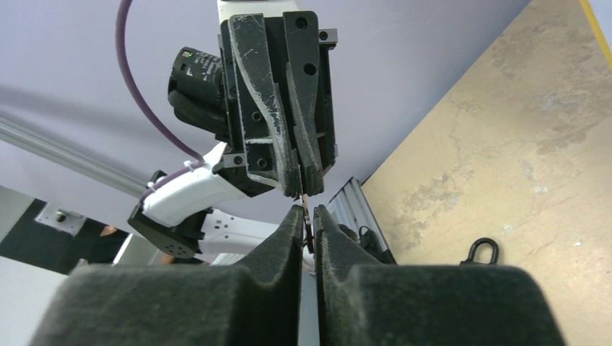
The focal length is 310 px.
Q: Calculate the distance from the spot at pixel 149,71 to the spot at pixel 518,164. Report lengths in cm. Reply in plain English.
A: That's roughly 67.7 centimetres.
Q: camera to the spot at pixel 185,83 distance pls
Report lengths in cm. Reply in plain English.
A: The spot at pixel 185,83 sits about 26.8 centimetres away.
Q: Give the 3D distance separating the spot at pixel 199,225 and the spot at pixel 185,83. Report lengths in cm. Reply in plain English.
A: Roughly 27.9 centimetres.
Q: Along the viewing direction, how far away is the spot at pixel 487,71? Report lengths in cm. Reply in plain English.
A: Depth: 61.0 centimetres.
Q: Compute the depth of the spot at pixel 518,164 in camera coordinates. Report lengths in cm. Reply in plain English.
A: Estimated at 46.8 centimetres.
